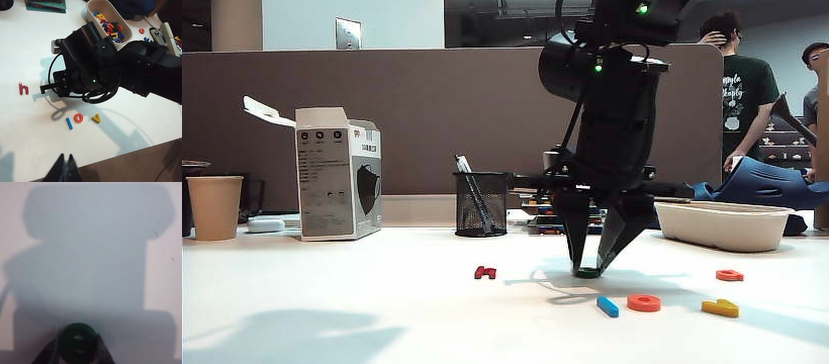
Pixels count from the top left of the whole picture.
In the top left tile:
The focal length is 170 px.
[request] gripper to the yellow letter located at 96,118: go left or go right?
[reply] right
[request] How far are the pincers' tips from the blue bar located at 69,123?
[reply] about 0.350 m
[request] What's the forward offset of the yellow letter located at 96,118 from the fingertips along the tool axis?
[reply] about 0.315 m
